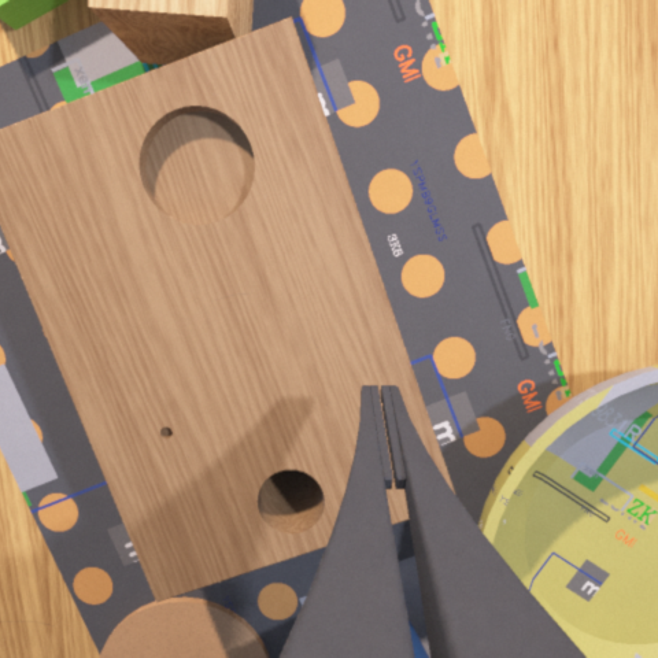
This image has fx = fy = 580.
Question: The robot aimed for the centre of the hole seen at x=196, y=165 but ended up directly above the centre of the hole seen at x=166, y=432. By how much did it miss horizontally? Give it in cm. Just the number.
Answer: 9.8

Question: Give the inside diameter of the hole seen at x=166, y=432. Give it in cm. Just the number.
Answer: 0.5

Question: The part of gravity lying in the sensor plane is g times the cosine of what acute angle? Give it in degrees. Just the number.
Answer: 83

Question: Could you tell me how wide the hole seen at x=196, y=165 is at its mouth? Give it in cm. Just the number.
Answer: 4.1

